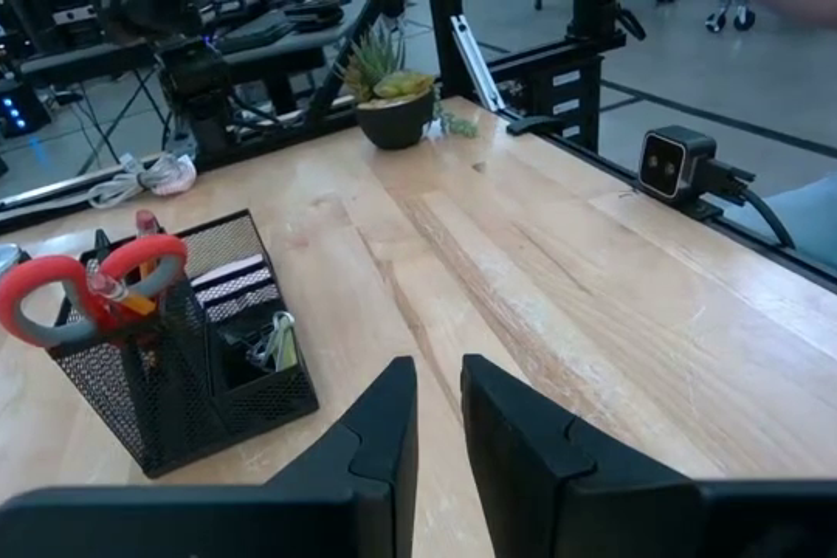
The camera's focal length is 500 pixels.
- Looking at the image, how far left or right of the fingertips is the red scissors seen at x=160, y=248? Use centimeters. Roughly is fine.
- 10 centimeters left
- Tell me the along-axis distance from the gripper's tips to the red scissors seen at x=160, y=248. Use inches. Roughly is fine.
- 4 inches
